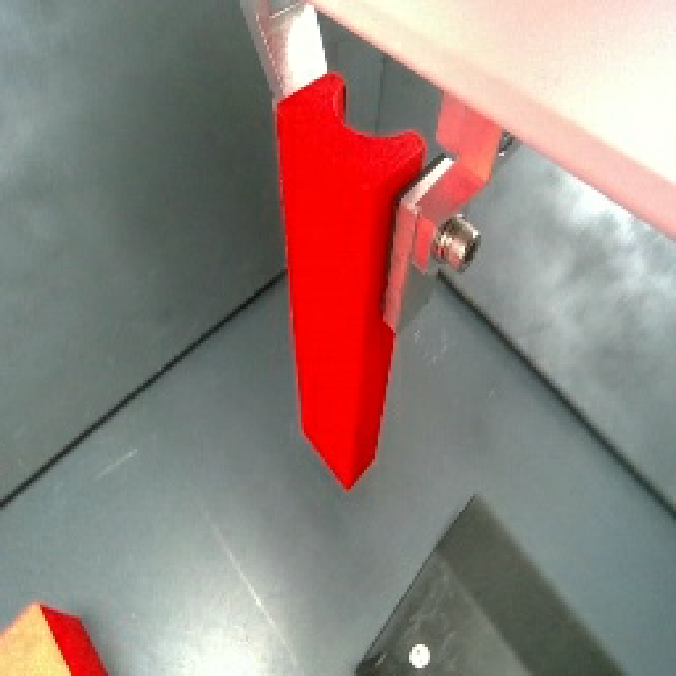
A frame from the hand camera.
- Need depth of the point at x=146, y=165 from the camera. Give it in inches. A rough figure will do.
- Approximately 12 inches.
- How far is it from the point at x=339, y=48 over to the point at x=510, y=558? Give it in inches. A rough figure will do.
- My estimate is 13 inches.
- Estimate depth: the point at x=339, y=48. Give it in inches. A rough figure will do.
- The camera is 15 inches from the point at x=339, y=48.
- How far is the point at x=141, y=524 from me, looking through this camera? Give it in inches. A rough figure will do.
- About 11 inches.
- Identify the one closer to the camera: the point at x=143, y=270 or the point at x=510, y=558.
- The nearer one is the point at x=510, y=558.
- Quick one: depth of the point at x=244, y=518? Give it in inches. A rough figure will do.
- The point at x=244, y=518 sits about 11 inches away.
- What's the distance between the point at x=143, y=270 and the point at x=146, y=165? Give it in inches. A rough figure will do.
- Straight line: 2 inches.
